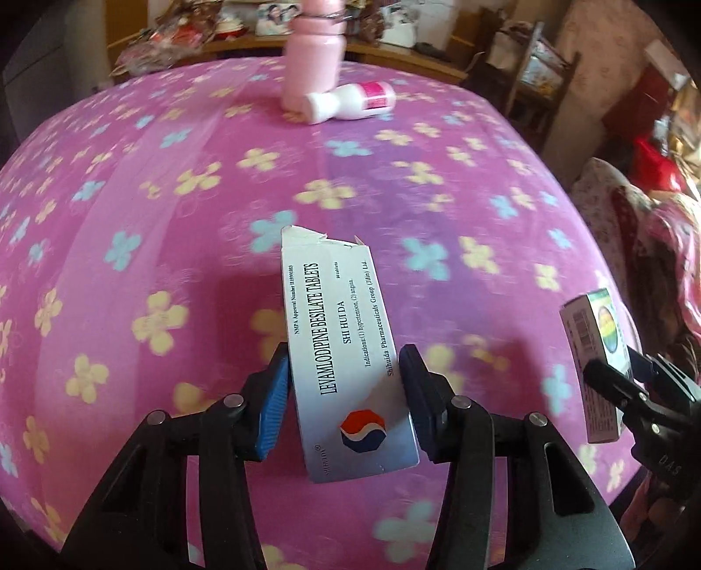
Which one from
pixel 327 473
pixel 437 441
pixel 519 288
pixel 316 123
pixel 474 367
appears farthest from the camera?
pixel 316 123

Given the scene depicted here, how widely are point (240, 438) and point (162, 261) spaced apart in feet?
0.491

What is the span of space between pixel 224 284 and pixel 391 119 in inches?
12.23

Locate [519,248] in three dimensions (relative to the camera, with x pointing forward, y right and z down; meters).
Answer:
(0.226, 0.170, -0.037)

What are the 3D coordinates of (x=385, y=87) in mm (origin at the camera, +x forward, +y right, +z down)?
(269, 48, -249)

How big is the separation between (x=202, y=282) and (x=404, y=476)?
16.7cm

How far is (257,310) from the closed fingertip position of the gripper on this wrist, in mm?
61

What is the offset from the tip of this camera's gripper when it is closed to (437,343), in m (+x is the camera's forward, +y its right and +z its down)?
(0.031, 0.058, 0.002)

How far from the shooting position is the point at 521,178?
0.313 meters

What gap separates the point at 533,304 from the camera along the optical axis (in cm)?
19.3

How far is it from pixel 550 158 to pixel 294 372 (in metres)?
1.834

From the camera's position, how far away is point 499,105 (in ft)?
3.209

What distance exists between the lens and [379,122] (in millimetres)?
302

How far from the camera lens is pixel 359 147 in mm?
259

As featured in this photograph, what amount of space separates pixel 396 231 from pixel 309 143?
0.138 m

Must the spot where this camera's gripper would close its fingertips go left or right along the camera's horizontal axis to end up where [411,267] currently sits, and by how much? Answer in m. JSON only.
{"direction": "right", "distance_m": 0.046}

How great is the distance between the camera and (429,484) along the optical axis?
116mm

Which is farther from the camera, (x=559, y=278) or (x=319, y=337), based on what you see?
(x=559, y=278)

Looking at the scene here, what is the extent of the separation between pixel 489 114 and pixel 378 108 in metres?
0.380

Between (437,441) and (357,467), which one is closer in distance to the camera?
(437,441)

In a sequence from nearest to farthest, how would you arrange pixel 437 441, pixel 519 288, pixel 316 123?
pixel 437 441
pixel 519 288
pixel 316 123

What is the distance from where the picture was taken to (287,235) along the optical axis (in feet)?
0.438

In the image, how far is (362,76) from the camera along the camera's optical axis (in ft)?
1.376

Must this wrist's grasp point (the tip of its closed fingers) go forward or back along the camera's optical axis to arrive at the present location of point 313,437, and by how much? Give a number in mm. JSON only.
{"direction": "back", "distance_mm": 38}

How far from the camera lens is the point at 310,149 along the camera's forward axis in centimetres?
24.5

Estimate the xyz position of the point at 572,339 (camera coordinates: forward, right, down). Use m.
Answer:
(0.127, 0.146, 0.034)

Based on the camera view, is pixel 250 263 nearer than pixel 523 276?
Yes
